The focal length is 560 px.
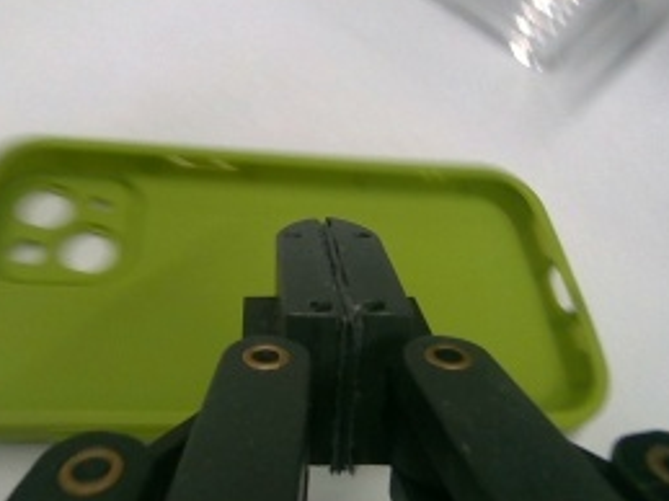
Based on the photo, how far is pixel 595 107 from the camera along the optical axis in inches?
8.63

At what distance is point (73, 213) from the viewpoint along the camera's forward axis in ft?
0.471

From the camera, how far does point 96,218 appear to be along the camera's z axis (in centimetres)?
14.4

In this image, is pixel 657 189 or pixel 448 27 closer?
pixel 657 189

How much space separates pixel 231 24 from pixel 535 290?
0.451 ft

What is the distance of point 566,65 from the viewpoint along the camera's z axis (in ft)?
0.754

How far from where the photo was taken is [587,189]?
194mm

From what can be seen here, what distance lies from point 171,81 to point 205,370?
100mm

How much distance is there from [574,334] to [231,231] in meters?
0.097

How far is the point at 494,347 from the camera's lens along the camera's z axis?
153 mm

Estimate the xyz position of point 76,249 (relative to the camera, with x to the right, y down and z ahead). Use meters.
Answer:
(-0.067, 0.000, 0.138)

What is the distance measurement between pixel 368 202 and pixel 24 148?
98 millimetres

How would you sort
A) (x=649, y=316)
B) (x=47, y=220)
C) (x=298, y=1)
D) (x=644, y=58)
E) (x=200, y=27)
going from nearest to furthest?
(x=47, y=220) < (x=649, y=316) < (x=200, y=27) < (x=298, y=1) < (x=644, y=58)

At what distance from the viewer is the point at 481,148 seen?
0.634 ft

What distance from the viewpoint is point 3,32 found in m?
0.174

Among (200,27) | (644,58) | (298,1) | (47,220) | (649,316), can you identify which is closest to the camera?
(47,220)

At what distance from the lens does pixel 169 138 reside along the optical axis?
165mm

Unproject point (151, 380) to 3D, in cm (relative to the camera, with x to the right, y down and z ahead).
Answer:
(-4.2, 3.0, 12.5)

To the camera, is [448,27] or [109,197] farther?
[448,27]

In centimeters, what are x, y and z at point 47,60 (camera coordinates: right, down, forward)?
(-9.4, -6.2, 17.1)

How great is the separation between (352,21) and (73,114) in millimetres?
112

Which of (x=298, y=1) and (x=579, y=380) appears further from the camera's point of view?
(x=298, y=1)

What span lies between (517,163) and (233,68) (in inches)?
3.95
